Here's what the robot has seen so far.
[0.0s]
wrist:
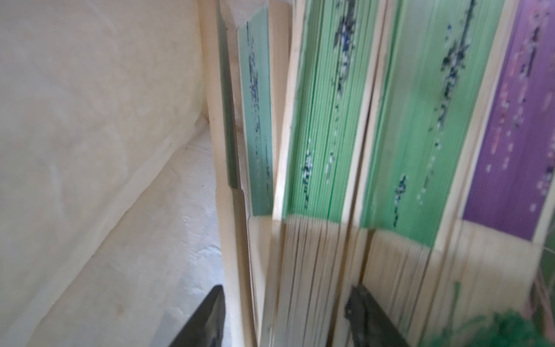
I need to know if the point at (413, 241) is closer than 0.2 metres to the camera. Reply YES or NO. YES
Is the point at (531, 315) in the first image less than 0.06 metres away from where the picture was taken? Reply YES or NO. NO
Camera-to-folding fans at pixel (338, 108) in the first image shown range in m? 0.086 metres
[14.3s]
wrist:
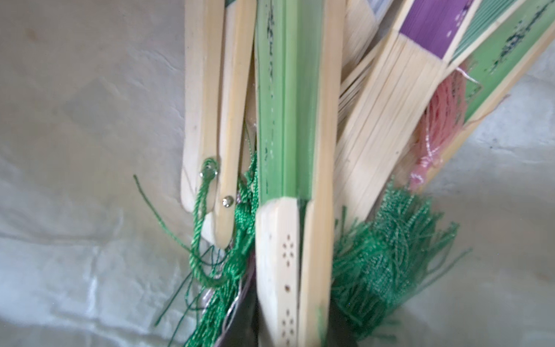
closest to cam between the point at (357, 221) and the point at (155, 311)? The point at (357, 221)
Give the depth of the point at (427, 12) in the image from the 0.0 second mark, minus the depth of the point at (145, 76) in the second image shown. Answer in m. -0.071 metres
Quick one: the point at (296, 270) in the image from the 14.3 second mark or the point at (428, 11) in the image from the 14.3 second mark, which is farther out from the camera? The point at (428, 11) in the image from the 14.3 second mark
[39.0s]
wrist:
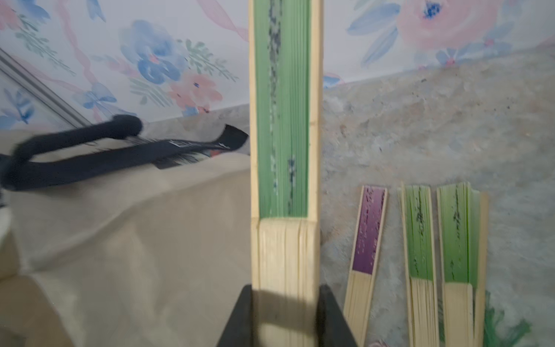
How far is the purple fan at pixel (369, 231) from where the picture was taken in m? 0.326 metres
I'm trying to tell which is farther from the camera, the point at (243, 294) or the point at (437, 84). The point at (437, 84)
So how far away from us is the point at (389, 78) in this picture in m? 0.482 metres
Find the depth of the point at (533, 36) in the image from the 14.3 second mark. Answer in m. 0.117 metres
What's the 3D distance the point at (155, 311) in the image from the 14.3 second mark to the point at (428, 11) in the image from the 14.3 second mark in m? 0.172 metres
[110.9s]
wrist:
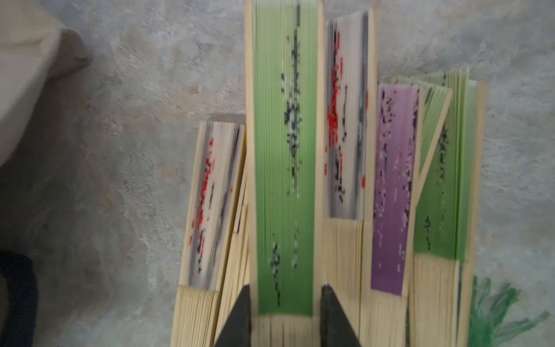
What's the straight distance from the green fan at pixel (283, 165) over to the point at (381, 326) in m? 0.109 metres
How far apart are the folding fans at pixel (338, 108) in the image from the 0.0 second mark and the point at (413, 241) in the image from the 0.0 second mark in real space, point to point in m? 0.051 metres
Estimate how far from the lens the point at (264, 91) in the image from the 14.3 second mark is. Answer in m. 0.087 metres
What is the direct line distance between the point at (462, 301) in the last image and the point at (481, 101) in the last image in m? 0.119 metres
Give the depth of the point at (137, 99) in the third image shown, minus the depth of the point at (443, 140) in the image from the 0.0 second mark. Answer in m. 0.620 metres
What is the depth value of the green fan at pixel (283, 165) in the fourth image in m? 0.083 metres
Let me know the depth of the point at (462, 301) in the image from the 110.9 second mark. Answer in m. 0.142 metres
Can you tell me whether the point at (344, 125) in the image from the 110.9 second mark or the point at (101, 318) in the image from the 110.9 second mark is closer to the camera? The point at (344, 125) in the image from the 110.9 second mark
